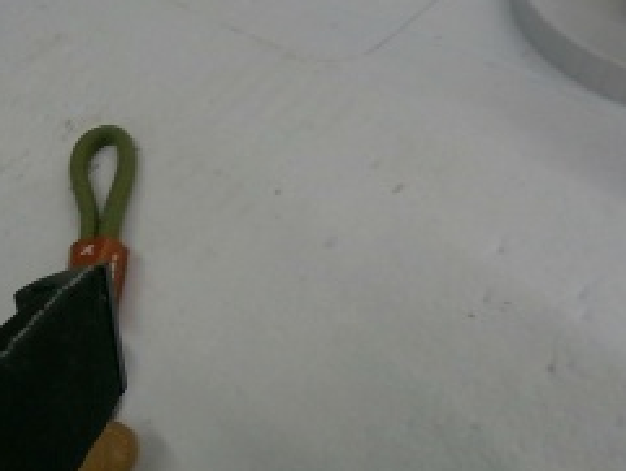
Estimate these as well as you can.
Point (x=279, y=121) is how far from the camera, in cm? approximately 23.5 centimeters
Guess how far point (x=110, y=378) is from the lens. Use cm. approximately 8.9 centimeters
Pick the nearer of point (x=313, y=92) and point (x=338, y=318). point (x=338, y=318)
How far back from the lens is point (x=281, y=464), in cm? approximately 15.2 centimeters
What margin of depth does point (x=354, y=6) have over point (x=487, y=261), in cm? approximately 9.5 centimeters
